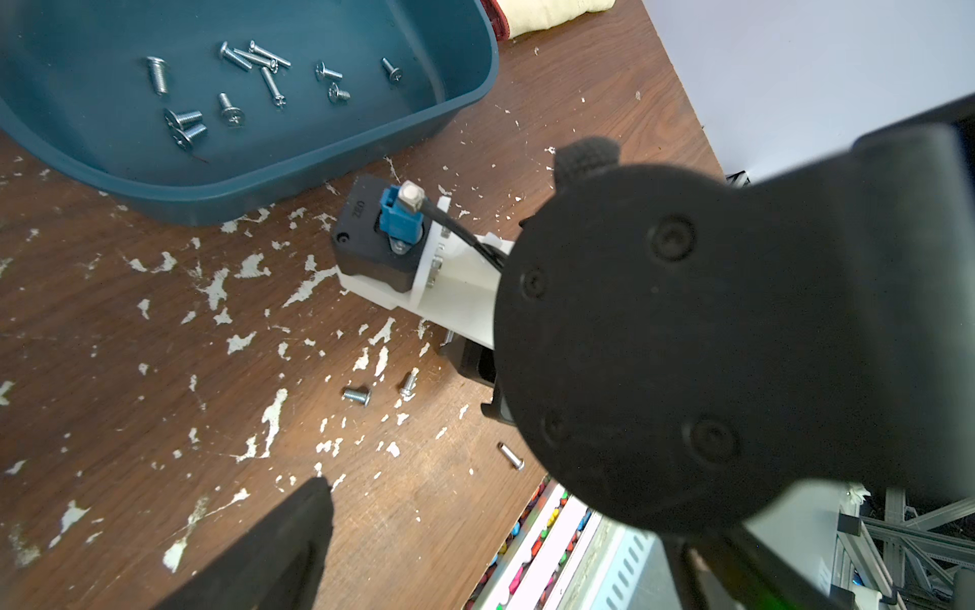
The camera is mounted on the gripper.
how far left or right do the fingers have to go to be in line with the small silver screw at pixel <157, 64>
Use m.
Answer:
Looks like 0.181m left.
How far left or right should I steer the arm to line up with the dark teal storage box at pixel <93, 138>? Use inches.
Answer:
Probably 7.8in left.
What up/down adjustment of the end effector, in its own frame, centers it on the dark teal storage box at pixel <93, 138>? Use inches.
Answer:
Move 3.1in up.
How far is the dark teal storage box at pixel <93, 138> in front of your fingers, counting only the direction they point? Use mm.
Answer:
About 123mm.
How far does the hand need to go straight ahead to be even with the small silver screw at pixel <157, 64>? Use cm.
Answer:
Around 15.7cm to go.
